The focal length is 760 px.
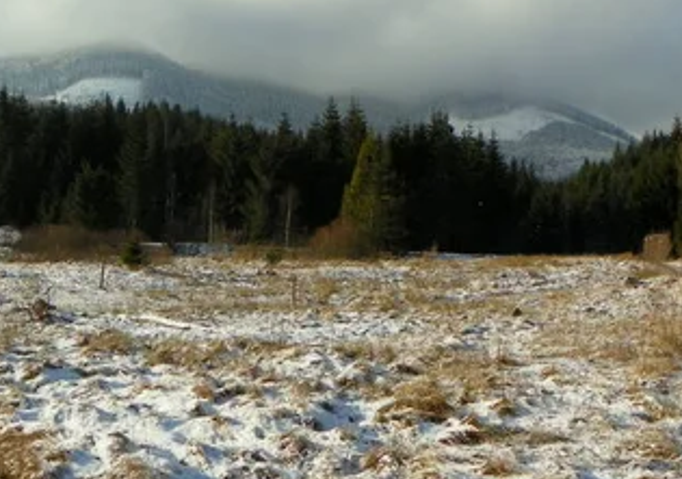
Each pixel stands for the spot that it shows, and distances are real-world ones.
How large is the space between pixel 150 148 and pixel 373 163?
22775 mm

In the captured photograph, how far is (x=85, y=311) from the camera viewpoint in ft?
66.5

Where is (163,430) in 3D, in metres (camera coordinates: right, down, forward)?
(-1.92, 2.04, 8.52)

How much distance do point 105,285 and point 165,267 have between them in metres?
6.66

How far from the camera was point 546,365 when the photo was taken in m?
11.5

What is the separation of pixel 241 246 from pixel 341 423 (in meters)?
41.1

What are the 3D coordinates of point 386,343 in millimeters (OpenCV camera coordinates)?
(853, 1897, 14240)

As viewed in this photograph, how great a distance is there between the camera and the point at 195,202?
70353 mm

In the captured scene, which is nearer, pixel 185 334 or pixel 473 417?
pixel 473 417

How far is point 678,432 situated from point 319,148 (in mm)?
61655

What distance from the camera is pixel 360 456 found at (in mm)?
7660

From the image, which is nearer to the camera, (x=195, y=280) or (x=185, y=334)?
(x=185, y=334)

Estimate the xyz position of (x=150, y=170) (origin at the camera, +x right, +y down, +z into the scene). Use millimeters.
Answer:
(-16058, -5939, 64133)

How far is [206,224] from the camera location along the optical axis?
6610 cm

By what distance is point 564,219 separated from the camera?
75.9 meters

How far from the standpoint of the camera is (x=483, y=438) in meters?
7.95

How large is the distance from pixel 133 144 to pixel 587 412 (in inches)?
2320

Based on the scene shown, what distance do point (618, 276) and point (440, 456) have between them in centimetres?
2004

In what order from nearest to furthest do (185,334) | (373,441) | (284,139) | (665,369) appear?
(373,441) → (665,369) → (185,334) → (284,139)

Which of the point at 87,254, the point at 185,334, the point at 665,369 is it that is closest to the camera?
the point at 665,369

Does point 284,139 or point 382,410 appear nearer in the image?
point 382,410

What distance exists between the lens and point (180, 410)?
357 inches

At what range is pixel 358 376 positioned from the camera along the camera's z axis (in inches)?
417
